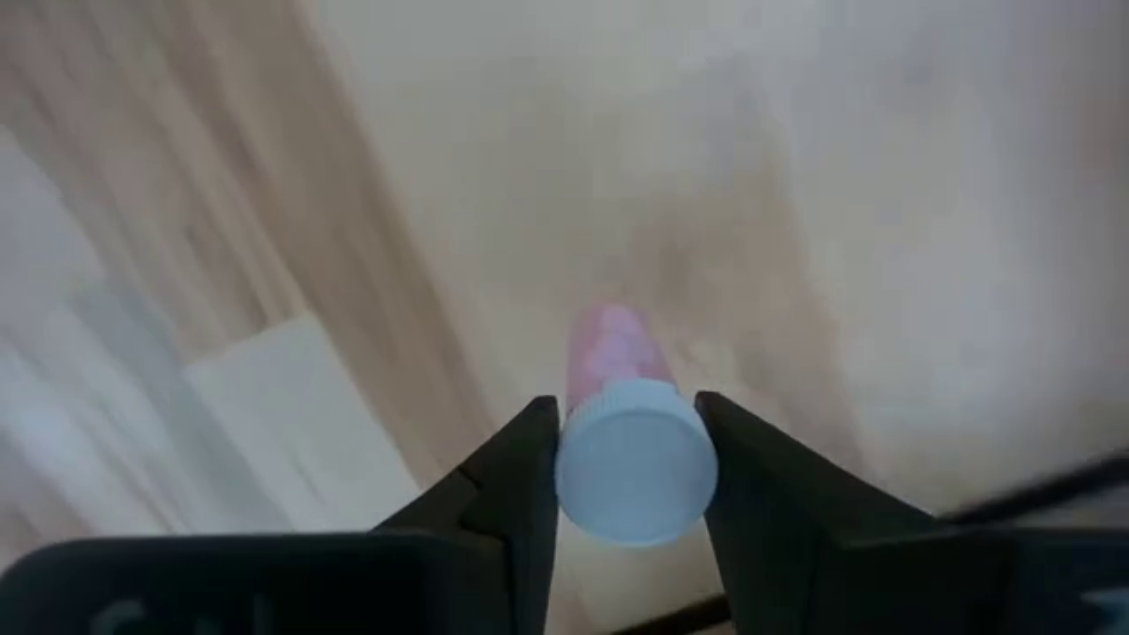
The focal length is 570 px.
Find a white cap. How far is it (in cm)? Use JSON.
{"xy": [637, 457], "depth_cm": 8.8}
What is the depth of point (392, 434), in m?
0.172
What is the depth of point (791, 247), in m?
0.155
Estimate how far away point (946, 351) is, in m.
0.167
